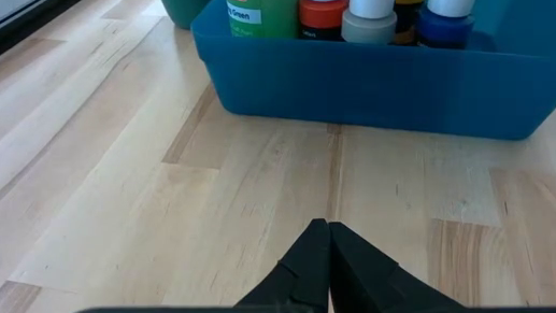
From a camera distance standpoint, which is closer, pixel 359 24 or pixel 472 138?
pixel 359 24

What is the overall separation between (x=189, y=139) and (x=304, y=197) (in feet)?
0.331

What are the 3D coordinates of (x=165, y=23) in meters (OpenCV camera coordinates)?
(-0.127, -0.150, 0.405)

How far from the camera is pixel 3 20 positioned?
1.286 feet

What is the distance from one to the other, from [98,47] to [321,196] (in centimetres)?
29.4

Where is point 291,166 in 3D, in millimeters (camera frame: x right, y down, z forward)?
(10, 7, 237)

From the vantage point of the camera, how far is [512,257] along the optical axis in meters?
0.178

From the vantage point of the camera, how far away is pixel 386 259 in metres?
0.076

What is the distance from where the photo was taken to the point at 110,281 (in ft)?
0.611

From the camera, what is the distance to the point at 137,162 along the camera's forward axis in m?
0.248

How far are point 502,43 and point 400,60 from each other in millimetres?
187

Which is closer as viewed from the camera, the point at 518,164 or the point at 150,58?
the point at 518,164

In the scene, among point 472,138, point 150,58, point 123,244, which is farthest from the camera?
point 150,58

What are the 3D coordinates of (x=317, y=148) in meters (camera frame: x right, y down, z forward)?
(0.028, -0.005, 0.246)

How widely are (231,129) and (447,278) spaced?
0.176 metres

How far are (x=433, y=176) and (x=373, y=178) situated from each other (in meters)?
0.039

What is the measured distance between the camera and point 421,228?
195 millimetres

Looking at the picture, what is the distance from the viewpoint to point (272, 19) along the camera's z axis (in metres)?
0.229

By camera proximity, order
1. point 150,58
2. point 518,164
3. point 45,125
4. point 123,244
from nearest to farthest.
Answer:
1. point 123,244
2. point 518,164
3. point 45,125
4. point 150,58

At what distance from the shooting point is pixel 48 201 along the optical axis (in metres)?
0.228

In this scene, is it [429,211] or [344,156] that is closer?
[429,211]

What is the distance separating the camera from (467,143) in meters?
0.242

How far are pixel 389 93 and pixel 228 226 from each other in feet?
0.442
